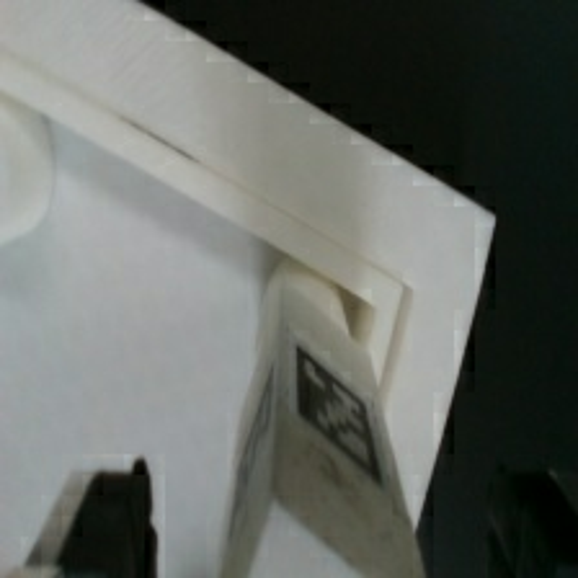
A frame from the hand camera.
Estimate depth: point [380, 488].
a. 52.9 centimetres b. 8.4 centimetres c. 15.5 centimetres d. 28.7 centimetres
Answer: b
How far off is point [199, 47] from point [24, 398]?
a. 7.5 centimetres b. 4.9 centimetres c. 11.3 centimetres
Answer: c
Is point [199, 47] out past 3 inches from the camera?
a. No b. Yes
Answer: b
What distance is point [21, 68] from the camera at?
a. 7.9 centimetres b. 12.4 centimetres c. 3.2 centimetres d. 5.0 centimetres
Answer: b
